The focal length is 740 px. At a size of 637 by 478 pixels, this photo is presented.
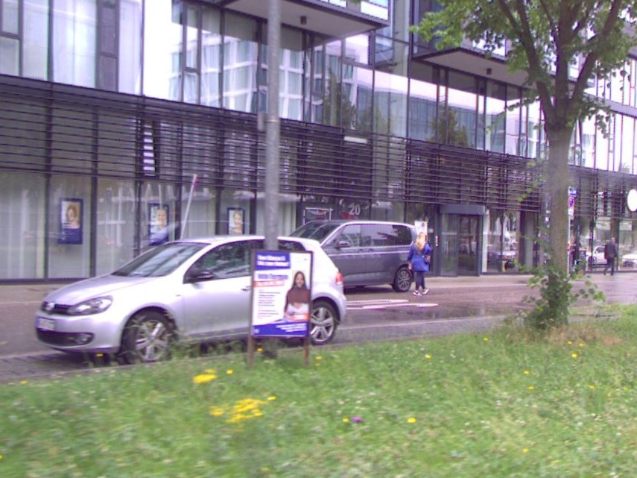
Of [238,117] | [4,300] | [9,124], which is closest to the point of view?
[4,300]

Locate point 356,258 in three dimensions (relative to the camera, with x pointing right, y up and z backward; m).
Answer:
(0.97, -0.49, -19.19)

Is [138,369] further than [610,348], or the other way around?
[610,348]

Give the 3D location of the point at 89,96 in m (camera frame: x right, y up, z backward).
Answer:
(-6.02, 3.60, -19.41)

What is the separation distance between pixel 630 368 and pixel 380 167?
1860 cm

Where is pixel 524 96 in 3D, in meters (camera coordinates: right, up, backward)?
(2.95, 1.97, -10.72)

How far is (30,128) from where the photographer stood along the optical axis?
1877cm

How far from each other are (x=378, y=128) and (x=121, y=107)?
38.1 feet

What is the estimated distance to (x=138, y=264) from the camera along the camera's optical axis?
9758 mm

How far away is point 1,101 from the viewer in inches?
714

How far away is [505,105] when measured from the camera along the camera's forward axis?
1084 centimetres

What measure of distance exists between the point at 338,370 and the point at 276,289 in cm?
104

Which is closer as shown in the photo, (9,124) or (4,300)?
(4,300)

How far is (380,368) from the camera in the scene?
7.66 metres

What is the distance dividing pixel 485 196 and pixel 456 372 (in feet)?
79.6

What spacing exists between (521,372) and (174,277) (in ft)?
13.1

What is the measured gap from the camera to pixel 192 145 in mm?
22119

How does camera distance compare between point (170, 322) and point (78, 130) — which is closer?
point (170, 322)

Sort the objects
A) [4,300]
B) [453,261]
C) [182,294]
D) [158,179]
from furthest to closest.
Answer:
[453,261]
[158,179]
[4,300]
[182,294]

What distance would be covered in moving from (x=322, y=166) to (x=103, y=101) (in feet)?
27.7

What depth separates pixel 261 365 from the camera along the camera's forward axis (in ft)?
24.4

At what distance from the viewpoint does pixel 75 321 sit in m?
7.92

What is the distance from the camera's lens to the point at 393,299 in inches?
707
